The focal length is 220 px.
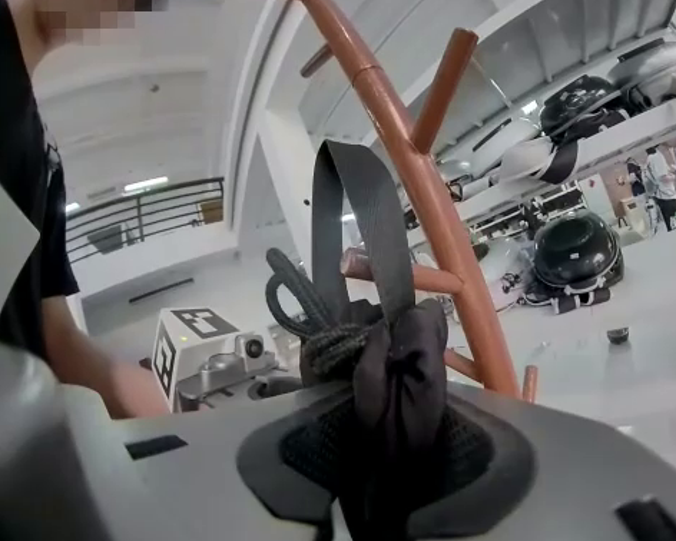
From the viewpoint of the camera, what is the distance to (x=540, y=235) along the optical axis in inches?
24.26

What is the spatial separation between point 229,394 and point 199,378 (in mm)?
31

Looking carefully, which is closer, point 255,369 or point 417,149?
point 417,149

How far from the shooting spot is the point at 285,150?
1343 mm

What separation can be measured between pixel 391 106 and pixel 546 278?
0.790 meters

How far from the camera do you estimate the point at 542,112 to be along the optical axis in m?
0.441

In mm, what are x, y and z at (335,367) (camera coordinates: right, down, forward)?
(-2, 48, 104)

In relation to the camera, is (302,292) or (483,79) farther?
(483,79)

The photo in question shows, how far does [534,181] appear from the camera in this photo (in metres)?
0.370

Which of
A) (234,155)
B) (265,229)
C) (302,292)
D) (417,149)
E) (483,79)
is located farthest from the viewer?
(265,229)

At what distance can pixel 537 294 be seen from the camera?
58.3 centimetres

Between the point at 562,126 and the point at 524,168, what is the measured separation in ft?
0.941

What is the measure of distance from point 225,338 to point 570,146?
0.718 m

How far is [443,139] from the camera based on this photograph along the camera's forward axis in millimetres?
995

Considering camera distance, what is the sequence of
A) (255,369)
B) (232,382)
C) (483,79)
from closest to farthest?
1. (232,382)
2. (255,369)
3. (483,79)

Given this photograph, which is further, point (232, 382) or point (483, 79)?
point (483, 79)

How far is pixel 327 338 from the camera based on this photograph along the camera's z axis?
0.110m

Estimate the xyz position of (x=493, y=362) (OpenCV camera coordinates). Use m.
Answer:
(0.129, 0.081, 0.147)

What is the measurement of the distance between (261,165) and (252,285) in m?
2.568

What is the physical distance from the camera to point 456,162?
831 millimetres

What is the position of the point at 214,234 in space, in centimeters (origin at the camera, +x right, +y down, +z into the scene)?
(-196.3, -56.0, 333.2)

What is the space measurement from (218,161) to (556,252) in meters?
5.462

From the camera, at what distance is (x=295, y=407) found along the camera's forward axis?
0.076 meters
